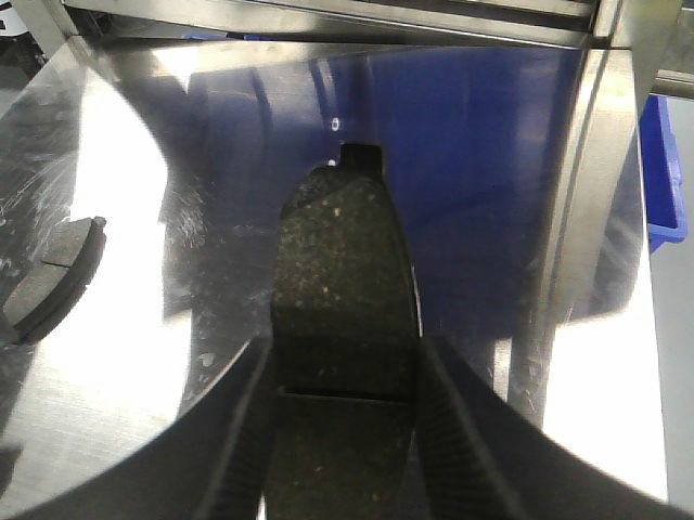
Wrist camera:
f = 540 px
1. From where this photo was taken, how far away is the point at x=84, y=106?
52.6 cm
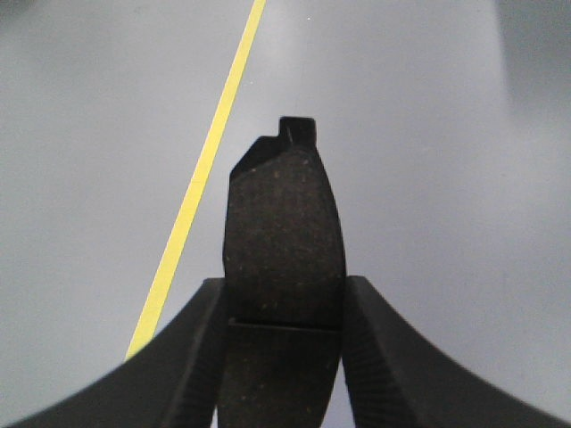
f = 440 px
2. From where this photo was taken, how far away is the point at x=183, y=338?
8.6 cm
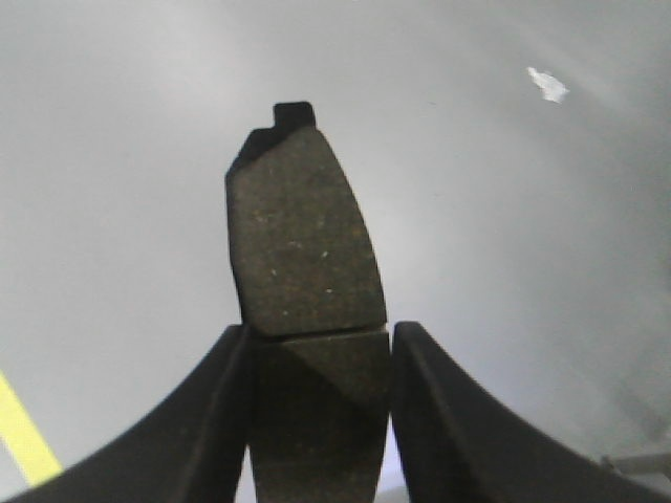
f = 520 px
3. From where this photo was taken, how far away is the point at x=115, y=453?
7.1 cm
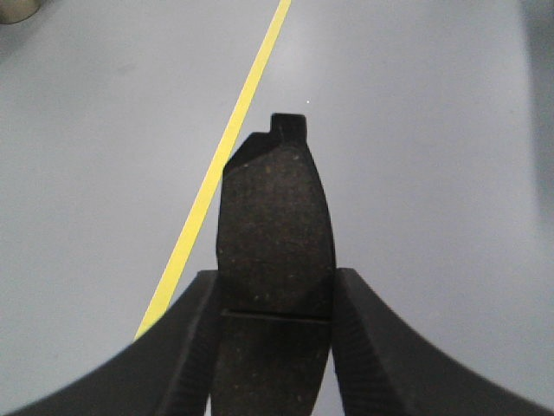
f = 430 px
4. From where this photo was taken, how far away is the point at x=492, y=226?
132.8 cm
